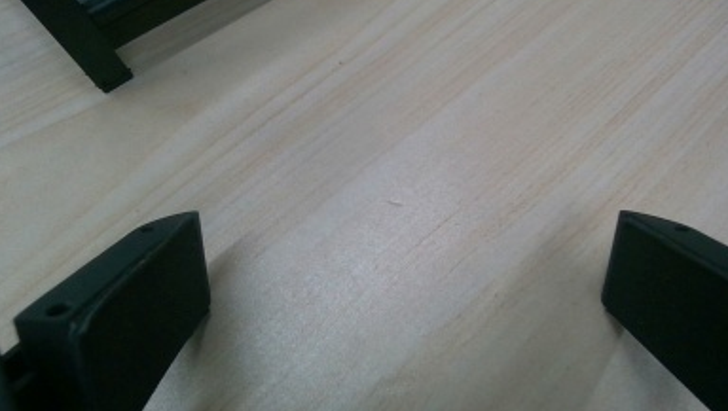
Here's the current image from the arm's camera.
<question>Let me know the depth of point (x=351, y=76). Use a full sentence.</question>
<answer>The camera is separated from point (x=351, y=76) by 0.112 m.</answer>
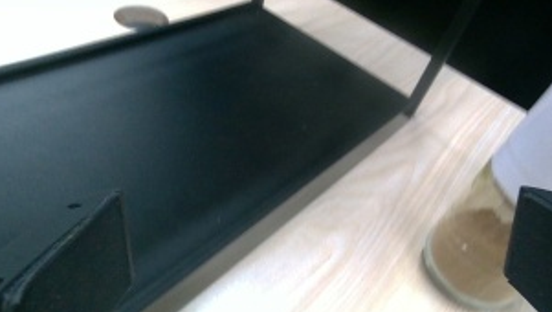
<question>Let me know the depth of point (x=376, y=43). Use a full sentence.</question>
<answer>The camera is separated from point (x=376, y=43) by 0.440 m.</answer>
